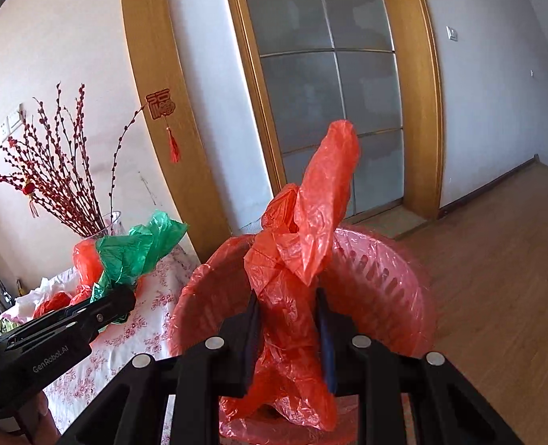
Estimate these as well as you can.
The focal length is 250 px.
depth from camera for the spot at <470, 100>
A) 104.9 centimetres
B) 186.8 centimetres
A) 104.9 centimetres
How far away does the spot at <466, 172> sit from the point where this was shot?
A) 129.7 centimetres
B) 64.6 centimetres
A) 129.7 centimetres
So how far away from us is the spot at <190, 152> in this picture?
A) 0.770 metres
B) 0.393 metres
A) 0.770 metres
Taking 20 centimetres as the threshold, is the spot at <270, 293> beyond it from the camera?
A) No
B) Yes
A) No
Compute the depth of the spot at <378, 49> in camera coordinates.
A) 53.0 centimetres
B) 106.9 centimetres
B) 106.9 centimetres
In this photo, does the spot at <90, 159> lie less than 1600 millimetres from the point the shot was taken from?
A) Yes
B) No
A) Yes
